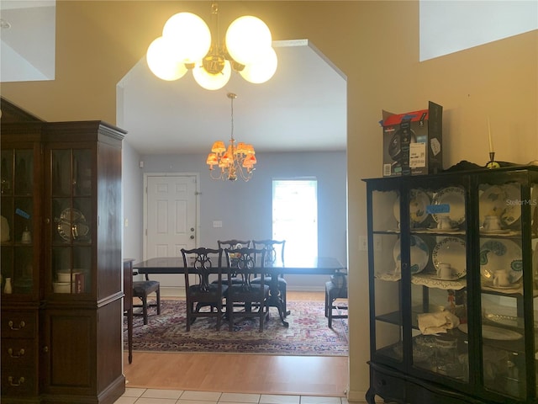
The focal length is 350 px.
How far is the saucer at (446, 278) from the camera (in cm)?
212.3
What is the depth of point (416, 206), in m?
2.246
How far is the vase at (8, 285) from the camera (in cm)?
238.7
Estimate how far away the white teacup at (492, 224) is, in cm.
193.3
